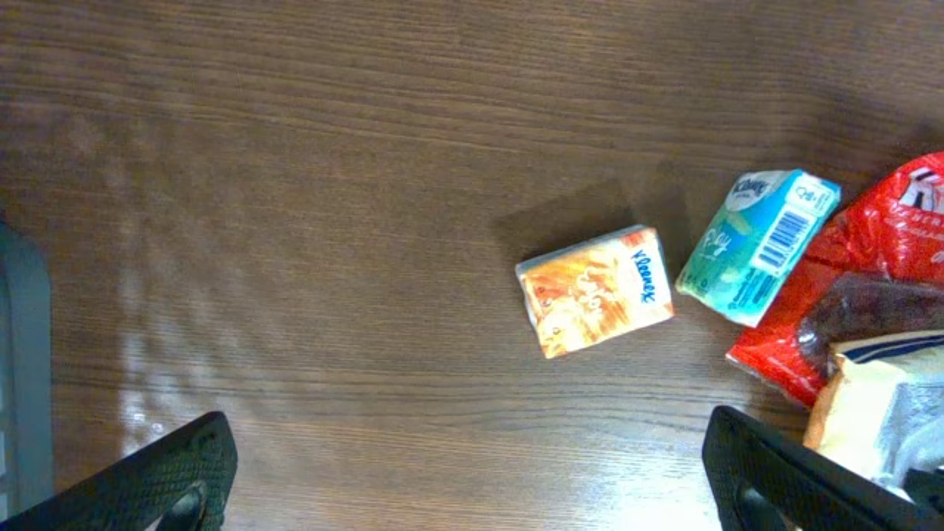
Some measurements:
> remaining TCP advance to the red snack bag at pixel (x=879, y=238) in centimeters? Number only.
16.1
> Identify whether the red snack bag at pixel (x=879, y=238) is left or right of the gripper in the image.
right
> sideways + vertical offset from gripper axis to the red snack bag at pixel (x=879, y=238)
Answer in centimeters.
21.5 right, 2.5 down
